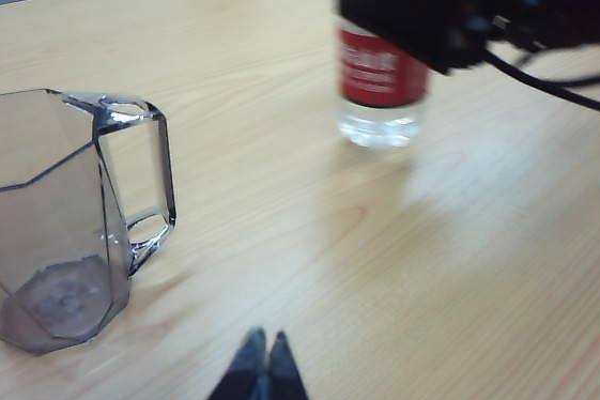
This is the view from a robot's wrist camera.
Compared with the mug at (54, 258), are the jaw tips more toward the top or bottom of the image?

bottom

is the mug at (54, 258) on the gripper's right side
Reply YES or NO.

NO

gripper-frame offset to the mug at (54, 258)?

left 98mm / down 53mm / forward 87mm

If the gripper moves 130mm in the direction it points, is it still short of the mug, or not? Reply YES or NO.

NO

